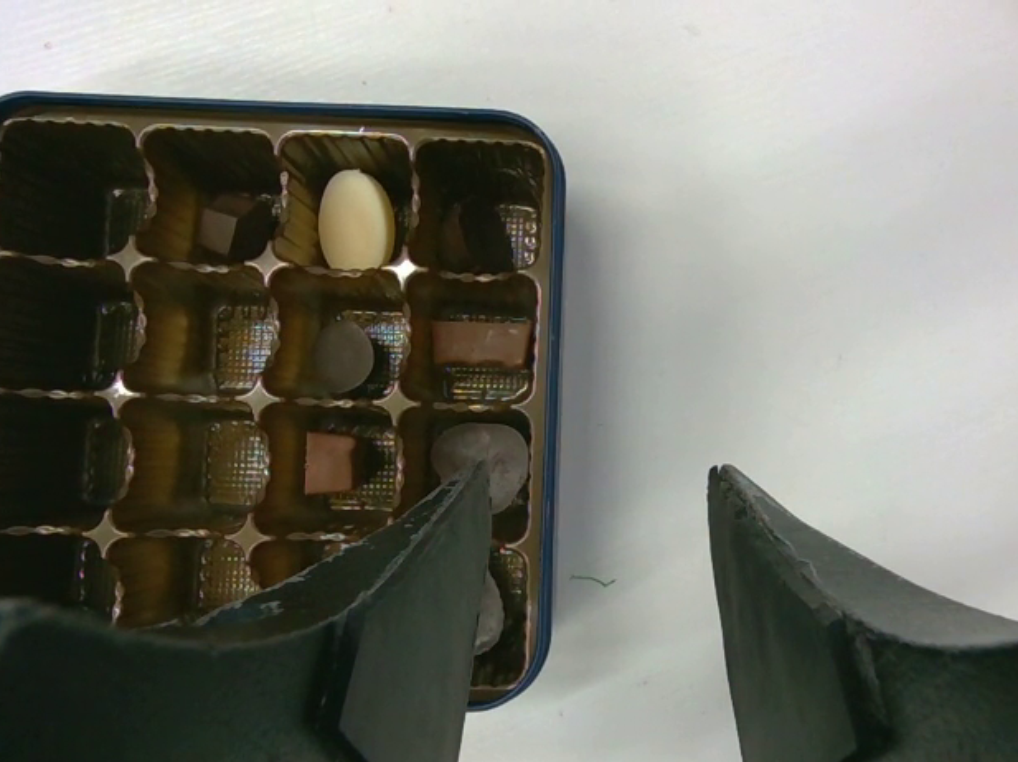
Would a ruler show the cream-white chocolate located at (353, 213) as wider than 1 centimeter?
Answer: Yes
